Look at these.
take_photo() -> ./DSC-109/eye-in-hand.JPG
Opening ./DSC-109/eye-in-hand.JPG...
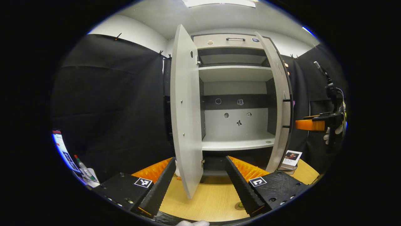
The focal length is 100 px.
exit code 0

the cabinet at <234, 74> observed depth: 53.3 centimeters
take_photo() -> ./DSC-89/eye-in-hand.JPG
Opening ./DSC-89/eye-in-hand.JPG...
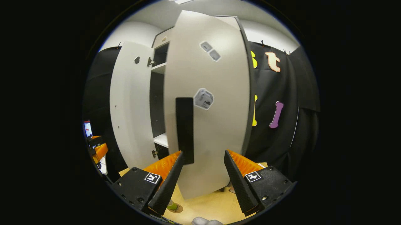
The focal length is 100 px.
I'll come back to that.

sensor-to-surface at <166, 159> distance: 11.7 centimeters
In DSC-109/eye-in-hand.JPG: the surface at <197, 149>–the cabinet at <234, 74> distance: 50.1 centimeters
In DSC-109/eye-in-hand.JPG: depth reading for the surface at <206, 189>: 49.7 centimeters
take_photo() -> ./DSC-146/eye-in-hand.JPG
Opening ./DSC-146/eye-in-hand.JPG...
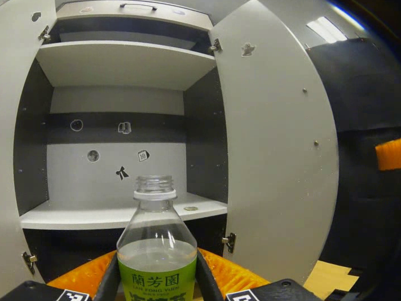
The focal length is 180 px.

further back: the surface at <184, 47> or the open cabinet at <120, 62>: the surface at <184, 47>
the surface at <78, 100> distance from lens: 49.7 centimeters
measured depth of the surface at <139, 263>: 9.2 centimeters
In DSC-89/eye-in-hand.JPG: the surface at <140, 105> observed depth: 39.7 centimeters
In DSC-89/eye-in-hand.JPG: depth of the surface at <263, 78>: 67.4 centimeters
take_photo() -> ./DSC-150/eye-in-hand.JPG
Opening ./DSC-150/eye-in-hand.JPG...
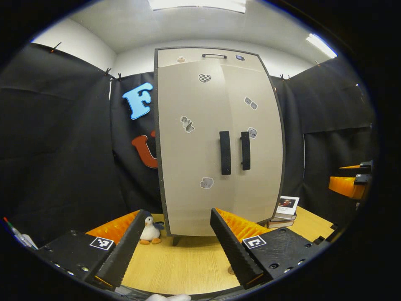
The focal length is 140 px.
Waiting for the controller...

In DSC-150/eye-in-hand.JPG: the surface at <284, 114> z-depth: 103.7 centimeters
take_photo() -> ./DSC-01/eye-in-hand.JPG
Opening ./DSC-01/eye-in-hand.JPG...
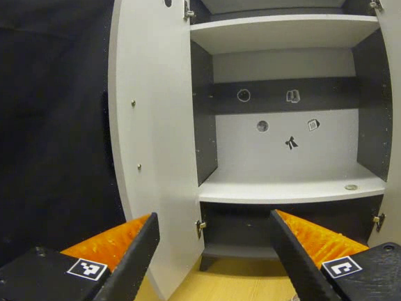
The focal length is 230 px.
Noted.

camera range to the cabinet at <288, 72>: 64.4 centimeters
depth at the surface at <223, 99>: 73.1 centimeters
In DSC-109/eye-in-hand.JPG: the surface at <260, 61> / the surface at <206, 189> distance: 108.6 centimeters
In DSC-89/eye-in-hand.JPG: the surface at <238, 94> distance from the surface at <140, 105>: 43.8 centimeters
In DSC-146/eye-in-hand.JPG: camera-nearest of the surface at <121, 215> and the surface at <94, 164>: the surface at <121, 215>
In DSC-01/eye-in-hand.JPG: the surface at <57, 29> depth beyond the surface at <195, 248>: 15.7 centimeters
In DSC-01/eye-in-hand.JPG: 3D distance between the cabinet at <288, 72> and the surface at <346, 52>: 23.0 centimeters
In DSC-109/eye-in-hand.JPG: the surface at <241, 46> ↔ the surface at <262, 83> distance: 38.8 centimeters
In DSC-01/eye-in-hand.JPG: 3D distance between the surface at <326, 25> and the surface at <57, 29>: 99.0 centimeters
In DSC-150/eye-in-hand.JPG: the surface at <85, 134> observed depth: 66.0 centimeters
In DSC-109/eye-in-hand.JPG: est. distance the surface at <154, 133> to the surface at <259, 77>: 109.8 centimeters
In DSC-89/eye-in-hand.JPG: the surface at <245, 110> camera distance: 29.2 centimeters
